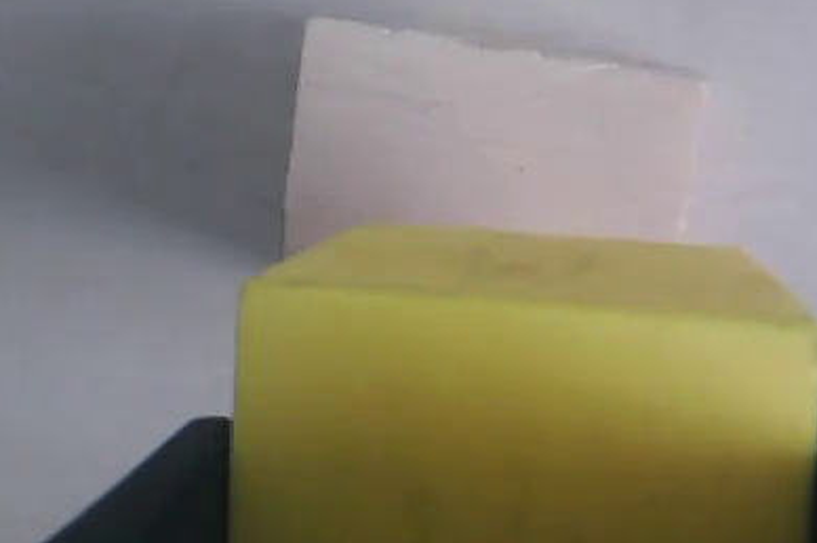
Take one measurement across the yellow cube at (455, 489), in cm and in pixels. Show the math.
Real size ≈ 5.4 cm
Endpoints: (234, 484), (806, 499)
Size in pixels = √((806 − 234)² + (499 − 484)²) = 572 px
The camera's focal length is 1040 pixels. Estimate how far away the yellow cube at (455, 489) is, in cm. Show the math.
Distance = focal length × real size ÷ size in pixels = 1040 × 5.4 ÷ 572 = 9.8 cm
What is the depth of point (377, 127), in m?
0.209
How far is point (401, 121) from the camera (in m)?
0.208
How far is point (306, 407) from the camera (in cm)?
9.9
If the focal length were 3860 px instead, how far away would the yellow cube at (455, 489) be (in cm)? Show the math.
Distance = focal length × real size ÷ size in pixels = 3860 × 5.4 ÷ 572 = 36.4 cm
